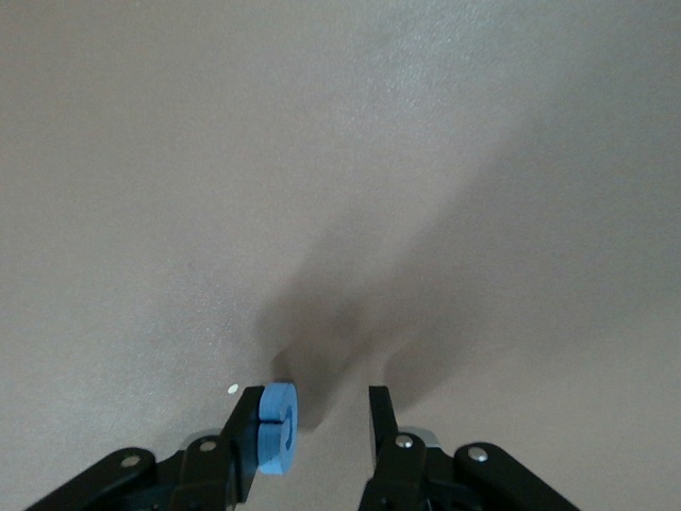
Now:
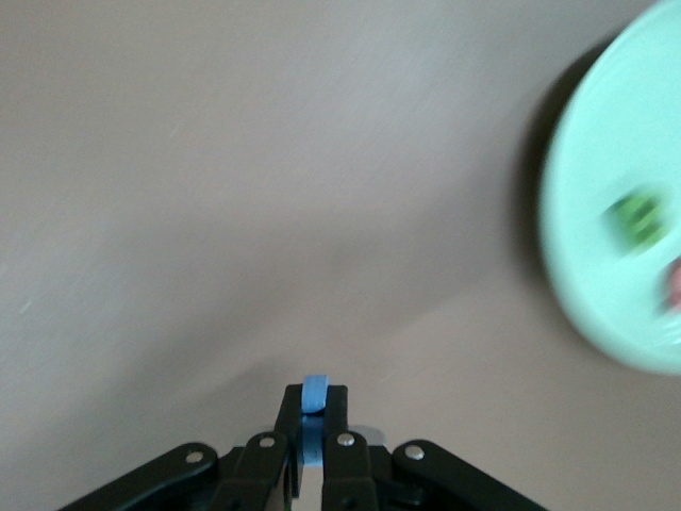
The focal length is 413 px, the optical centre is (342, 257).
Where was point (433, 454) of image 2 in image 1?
on the gripper
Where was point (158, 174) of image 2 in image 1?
out of view
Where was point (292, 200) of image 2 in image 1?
out of view
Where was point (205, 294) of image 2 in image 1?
out of view
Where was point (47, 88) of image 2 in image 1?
out of view
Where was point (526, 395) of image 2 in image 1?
out of view
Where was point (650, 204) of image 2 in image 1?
out of view
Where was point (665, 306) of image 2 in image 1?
out of view
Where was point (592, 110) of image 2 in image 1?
out of view
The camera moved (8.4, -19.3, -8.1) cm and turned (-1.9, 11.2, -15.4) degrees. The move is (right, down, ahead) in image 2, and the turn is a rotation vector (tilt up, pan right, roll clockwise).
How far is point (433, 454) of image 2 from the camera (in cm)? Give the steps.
In image 1: it moves with the camera, so can't triangulate
Depth: about 10.8 cm
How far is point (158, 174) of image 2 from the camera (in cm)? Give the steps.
In image 1: out of view, so can't triangulate
Depth: about 20.5 cm
